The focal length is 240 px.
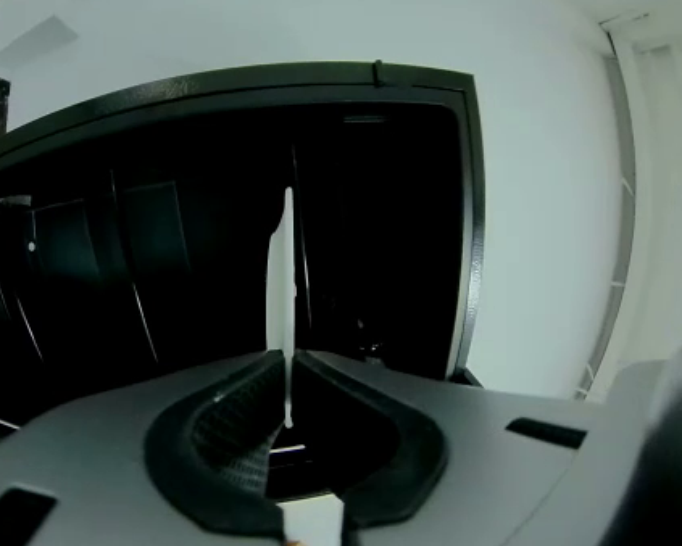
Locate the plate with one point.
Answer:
(284,293)

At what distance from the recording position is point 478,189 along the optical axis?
21.0 cm

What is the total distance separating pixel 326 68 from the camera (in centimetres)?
14.1

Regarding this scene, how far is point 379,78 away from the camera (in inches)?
6.18

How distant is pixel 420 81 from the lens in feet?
0.554

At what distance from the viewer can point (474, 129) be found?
19.7cm

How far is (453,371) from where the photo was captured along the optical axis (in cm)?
25.2
